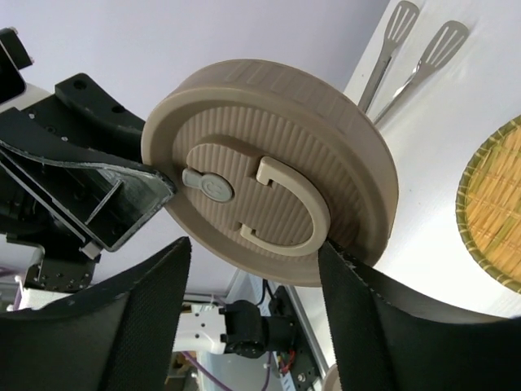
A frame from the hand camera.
Give your best guess for how wide the beige lid @ (x=278, y=164) is. (Unit: m)
=> 0.101
Please tell me the depth of the beige lid @ (x=278, y=164) as seen from the camera. (Unit: m)
=> 0.120
